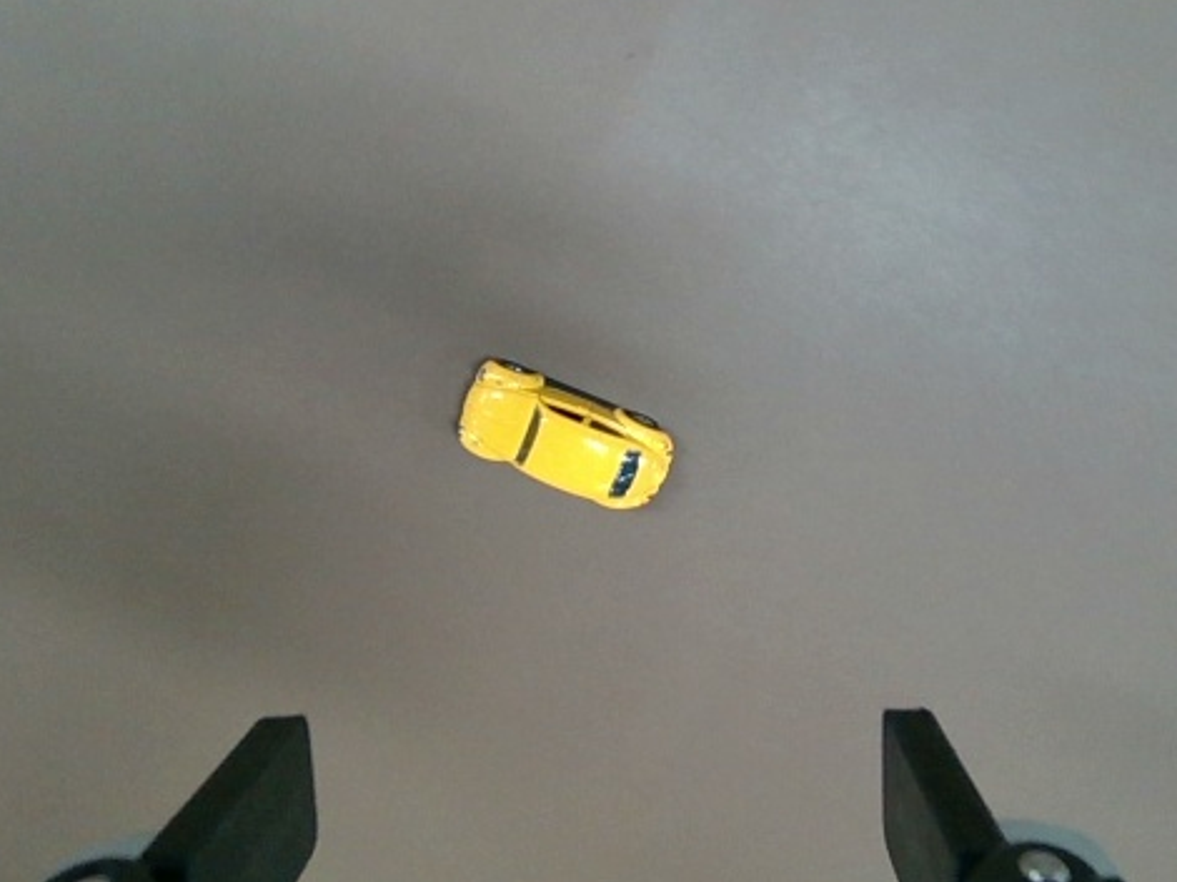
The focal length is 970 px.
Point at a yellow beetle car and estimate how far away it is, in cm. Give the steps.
Position in the image: (584, 444)
Edge pixels: (466, 398), (664, 477)
Size in the image = √((664 − 466)² + (477 − 398)²) = 213 px
Actual size ≈ 10.3 cm
Depth = focal length × actual size / size in the image = 970 × 10.3 / 213 = 46.9 cm
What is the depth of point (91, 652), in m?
0.529
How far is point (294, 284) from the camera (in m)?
0.483
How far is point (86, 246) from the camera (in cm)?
48.4
